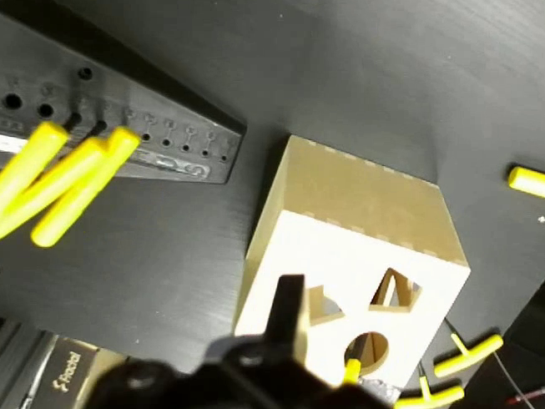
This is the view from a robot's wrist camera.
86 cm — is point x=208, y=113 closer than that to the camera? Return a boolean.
True

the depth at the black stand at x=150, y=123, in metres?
0.508 m.

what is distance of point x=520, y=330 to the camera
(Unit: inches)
56.5 in.

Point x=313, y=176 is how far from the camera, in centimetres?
47.2 cm.

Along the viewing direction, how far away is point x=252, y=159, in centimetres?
54.7 cm.

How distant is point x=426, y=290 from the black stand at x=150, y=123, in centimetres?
25.4 cm.

